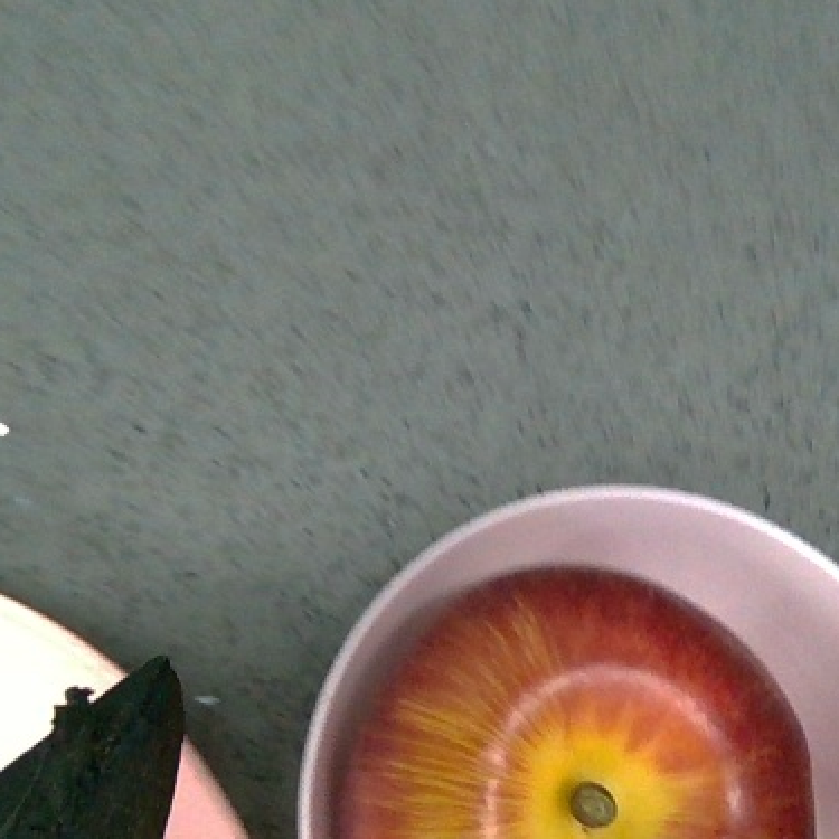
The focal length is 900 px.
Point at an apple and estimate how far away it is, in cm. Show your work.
Location: (578, 799)
Endpoints: (338, 812), (813, 812)
Apparent size = 813 - 338 = 475 px
Real size ~ 7.2 cm
Depth = focal length * real size / apparent size = 900 * 7.2 / 475 = 13.6 cm
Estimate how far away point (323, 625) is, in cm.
21.2
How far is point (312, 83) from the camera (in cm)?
28.6
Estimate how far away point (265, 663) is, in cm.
20.7
